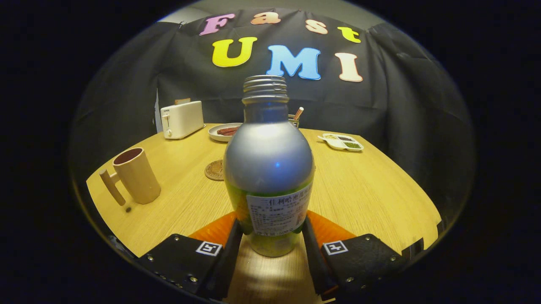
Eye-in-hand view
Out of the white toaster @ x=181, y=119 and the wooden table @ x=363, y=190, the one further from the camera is the white toaster.
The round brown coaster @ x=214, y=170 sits 307mm from the camera.
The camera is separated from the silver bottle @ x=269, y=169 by 72mm.
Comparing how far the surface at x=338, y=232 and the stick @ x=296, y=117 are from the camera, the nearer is the surface at x=338, y=232.
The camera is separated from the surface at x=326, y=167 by 342mm.
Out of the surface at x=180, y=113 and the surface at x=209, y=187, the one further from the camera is the surface at x=180, y=113.
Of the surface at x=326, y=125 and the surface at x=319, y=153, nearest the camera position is the surface at x=319, y=153.
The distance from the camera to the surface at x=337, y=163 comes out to 361mm.
